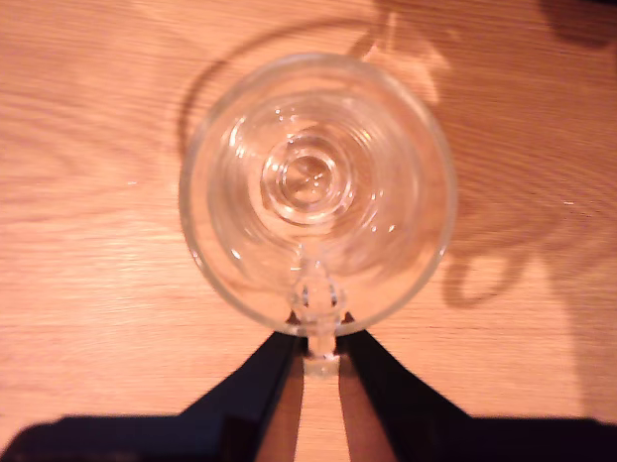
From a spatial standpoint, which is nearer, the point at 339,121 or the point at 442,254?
the point at 339,121

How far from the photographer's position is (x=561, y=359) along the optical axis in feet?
0.779

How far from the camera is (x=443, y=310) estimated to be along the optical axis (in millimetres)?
230

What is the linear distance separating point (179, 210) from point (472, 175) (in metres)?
0.142

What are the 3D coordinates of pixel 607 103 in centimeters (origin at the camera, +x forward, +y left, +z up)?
(21.8, -14.5, 6.2)

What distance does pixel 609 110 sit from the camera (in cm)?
21.9

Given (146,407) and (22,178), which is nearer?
(22,178)

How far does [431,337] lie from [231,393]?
167 mm

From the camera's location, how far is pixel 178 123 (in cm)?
20.8

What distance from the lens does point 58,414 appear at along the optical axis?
8.94 inches

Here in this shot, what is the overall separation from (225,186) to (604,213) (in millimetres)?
188

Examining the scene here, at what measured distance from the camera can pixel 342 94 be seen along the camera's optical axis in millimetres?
203

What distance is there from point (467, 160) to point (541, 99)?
45mm

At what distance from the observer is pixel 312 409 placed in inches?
9.26

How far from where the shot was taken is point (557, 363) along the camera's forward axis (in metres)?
0.238

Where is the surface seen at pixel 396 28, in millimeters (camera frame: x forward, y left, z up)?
(207, -40, 93)

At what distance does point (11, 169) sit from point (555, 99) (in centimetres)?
25.6

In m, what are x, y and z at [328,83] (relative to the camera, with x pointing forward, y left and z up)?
(0.202, -0.009, 0.066)

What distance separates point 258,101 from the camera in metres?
0.204

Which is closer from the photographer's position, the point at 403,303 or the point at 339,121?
the point at 339,121

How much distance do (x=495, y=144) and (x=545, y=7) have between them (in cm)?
6.6
